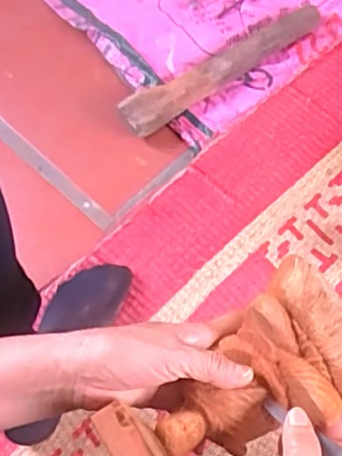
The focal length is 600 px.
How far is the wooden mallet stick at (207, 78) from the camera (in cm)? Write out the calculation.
Edges: (126, 123), (313, 6)
Actual span ~ 31.0 cm
Apparent span = sqrt((313 - 126)**2 + (123 - 6)**2) = 221 px
Distance from the camera = focal length * actual span / apparent span = 600 * 31.0 / 221 = 84.2 cm
